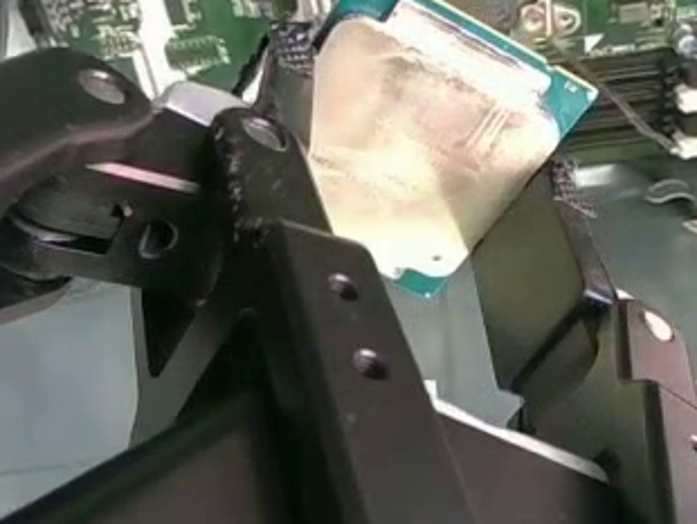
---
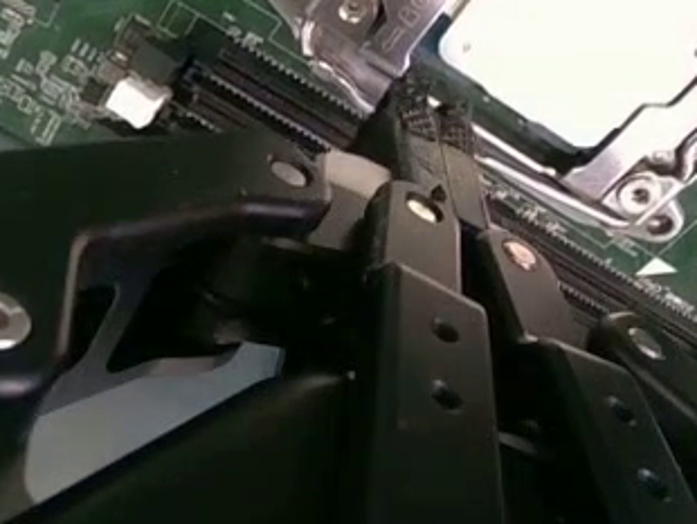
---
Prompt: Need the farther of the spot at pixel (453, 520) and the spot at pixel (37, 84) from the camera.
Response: spot at pixel (37, 84)

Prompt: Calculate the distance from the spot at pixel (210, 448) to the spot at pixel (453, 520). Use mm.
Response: 21

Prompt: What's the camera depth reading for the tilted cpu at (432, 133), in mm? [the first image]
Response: 144

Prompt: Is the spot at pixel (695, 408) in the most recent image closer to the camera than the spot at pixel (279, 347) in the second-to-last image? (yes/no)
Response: no

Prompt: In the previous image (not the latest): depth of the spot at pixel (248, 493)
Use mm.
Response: 70

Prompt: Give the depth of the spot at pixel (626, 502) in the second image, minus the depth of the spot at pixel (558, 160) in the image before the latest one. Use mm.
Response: -72

